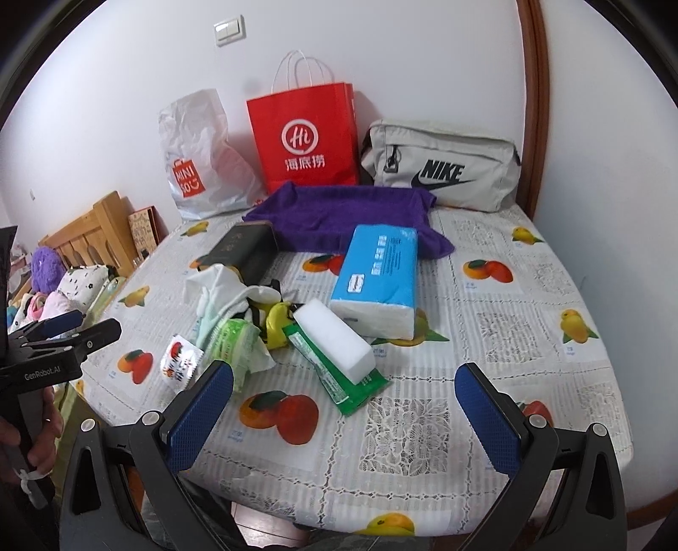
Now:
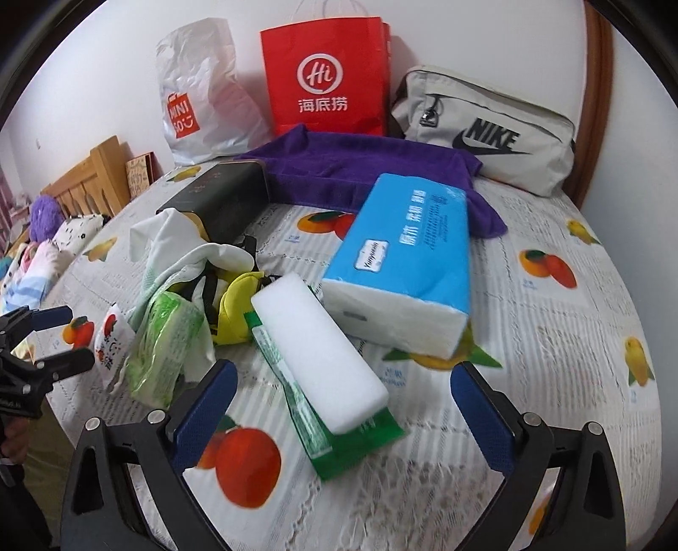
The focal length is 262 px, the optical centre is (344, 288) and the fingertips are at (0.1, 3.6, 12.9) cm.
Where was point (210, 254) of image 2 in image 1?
[252, 293]
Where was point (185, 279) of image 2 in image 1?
[241, 310]
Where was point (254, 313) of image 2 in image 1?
[293, 326]
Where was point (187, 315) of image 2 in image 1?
[251, 330]
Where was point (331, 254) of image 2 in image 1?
[330, 286]
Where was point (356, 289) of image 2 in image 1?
[350, 303]
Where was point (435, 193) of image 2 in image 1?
[393, 236]
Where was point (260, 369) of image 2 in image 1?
[297, 360]
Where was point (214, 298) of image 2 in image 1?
[259, 321]
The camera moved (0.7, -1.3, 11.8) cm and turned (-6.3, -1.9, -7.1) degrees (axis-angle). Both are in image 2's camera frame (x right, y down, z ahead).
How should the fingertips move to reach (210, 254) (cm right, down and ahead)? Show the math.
In image 1: (252, 293)
Lens distortion: too large to triangulate
Depth by eye ~ 18.1 cm
Right of the camera ~ -10.3 cm
Down from the camera ~ -2.6 cm
From the fingertips = (right, down, depth) - fingertips = (-10.3, -2.6, 18.1) - (0.1, 3.6, 12.9) = (-10.4, -6.2, 5.2) cm
Would the fingertips close on that exact spot? no
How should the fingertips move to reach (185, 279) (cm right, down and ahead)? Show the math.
In image 1: (241, 310)
Lens distortion: too large to triangulate
Depth by eye ~ 16.6 cm
Right of the camera ~ -11.6 cm
Down from the camera ~ -0.6 cm
From the fingertips = (right, down, depth) - fingertips = (-11.6, -0.6, 16.6) - (0.1, 3.6, 12.9) = (-11.7, -4.2, 3.7) cm
Would the fingertips close on that exact spot? no
